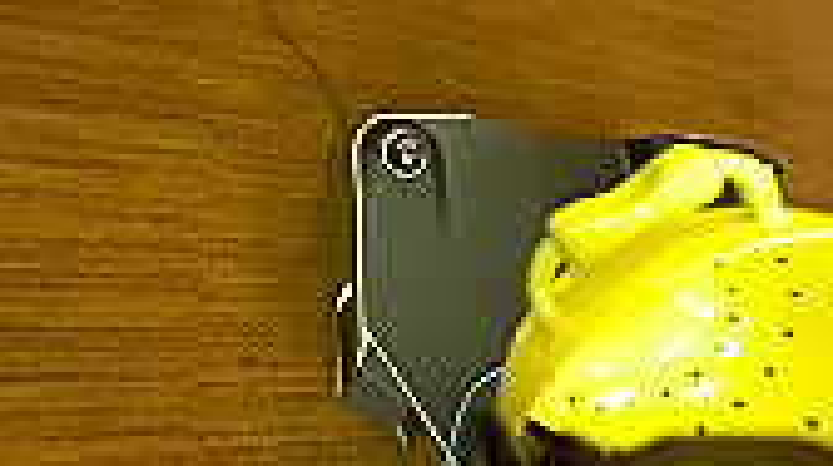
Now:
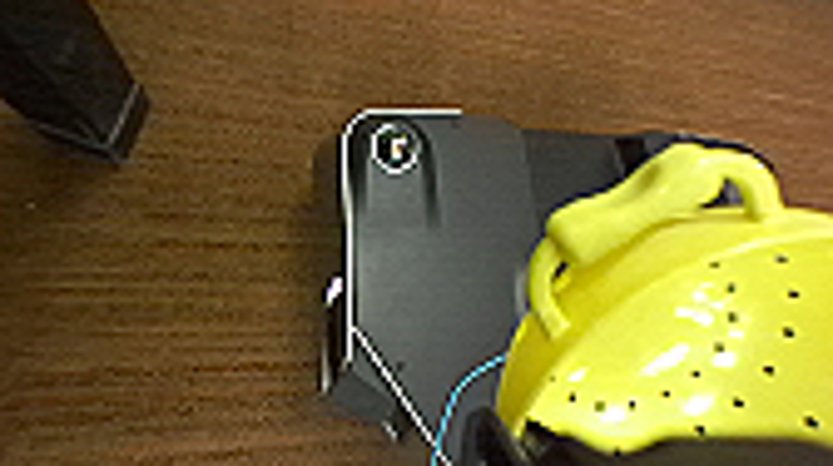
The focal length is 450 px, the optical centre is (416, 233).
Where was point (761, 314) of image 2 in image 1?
moved
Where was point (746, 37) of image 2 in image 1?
out of view
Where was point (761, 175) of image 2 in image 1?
moved
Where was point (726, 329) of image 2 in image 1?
moved
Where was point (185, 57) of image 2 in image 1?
out of view
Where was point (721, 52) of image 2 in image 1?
out of view
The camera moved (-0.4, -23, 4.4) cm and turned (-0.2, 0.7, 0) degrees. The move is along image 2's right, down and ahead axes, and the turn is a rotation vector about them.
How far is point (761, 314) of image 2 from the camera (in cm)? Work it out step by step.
In image 1: it moved, so can't triangulate
Estimated depth ~ 14.0 cm
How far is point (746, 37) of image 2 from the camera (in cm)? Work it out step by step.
In image 1: out of view, so can't triangulate
Estimated depth ~ 113.5 cm
